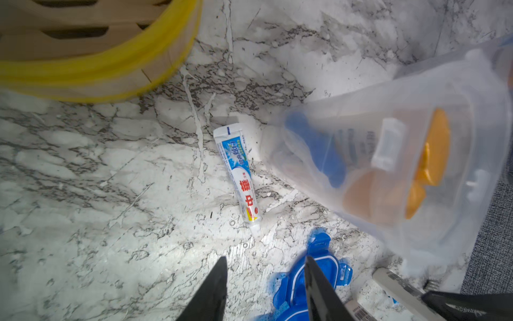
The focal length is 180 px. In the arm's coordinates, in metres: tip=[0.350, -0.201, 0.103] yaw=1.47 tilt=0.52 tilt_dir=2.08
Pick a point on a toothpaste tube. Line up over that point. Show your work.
Toothpaste tube: at (228, 136)
Where the gripper would land: (224, 203)
Error right in the picture ≈ 0.004 m
Error up in the picture ≈ 0.060 m
Picture right, in the arm's axes = (cos(yaw), sin(yaw)) = (cos(1.47), sin(1.47)) = (0.101, 0.995)
Picture up, in the arm's axes = (-sin(yaw), cos(yaw)) = (-0.995, 0.101)
Move = error right × picture right + error up × picture up = 0.004 × (0.101, 0.995) + 0.060 × (-0.995, 0.101) = (-0.059, 0.010) m
New position = tip + move = (0.350, -0.201) + (-0.059, 0.010) = (0.291, -0.191) m
Length of the move = √((-0.059)² + 0.010²) = 0.060 m
Lined up before moving (within 0.02 m)? 0.060 ≥ 0.02, so no
